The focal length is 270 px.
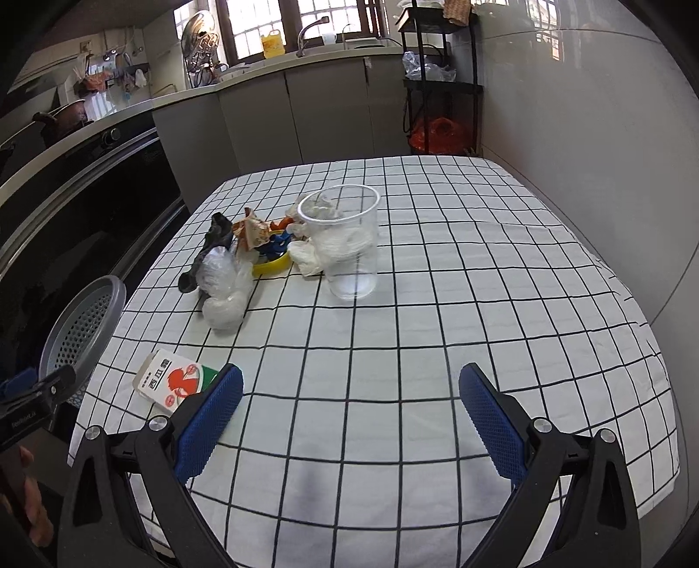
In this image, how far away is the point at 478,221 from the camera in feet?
1.084

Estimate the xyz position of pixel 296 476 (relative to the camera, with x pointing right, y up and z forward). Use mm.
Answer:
(-38, -123, 154)

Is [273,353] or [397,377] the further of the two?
[273,353]

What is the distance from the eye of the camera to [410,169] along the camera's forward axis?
48.5 cm

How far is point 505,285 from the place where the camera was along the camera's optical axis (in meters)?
0.250

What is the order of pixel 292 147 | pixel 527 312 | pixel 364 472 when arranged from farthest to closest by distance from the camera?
pixel 292 147
pixel 527 312
pixel 364 472

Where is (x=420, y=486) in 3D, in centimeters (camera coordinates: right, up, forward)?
(4.5, -12.2, 14.0)

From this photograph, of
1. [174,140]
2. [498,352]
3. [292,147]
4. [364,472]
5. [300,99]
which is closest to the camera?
[364,472]

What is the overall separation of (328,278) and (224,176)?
1.171m

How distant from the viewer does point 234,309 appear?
0.247 meters

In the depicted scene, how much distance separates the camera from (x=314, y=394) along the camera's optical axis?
0.198 meters

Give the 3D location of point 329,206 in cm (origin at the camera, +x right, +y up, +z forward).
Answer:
(-2.0, 8.7, 24.3)

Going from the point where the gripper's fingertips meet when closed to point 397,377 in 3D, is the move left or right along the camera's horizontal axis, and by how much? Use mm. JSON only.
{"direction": "right", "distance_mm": 35}

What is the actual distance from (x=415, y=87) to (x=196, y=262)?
0.848 m

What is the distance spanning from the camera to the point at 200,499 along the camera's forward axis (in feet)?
0.454

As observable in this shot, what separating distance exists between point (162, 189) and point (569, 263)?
1.089m

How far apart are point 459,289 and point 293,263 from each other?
191mm

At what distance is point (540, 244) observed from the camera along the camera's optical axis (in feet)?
0.944

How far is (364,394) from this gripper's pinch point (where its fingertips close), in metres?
0.074

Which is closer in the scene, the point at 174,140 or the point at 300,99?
the point at 174,140

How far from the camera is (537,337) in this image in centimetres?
20.1

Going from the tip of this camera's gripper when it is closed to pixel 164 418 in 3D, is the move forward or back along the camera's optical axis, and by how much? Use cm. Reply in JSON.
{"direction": "back", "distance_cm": 6.5}

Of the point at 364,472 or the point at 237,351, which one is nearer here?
the point at 364,472

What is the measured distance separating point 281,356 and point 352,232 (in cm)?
12.1

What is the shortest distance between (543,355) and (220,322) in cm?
30.5

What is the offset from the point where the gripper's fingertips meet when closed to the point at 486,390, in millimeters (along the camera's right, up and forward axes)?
(48, 3, -44)

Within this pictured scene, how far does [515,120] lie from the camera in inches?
19.41
